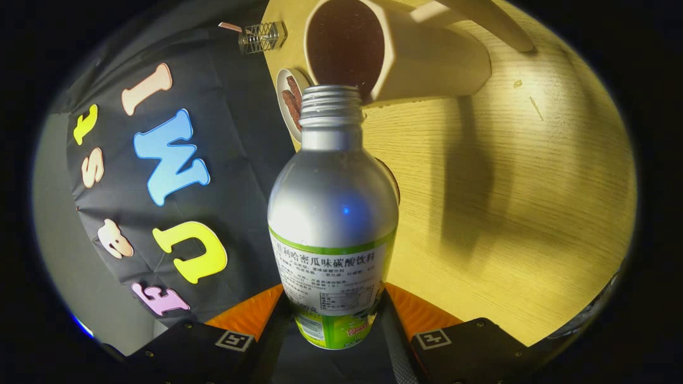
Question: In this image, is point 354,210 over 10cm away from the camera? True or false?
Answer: False.

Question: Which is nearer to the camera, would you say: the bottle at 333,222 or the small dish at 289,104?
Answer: The bottle.

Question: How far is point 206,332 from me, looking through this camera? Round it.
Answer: Approx. 6cm.

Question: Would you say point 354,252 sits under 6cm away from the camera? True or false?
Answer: False.

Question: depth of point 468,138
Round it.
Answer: Approx. 16cm.

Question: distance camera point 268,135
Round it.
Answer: Approx. 69cm.

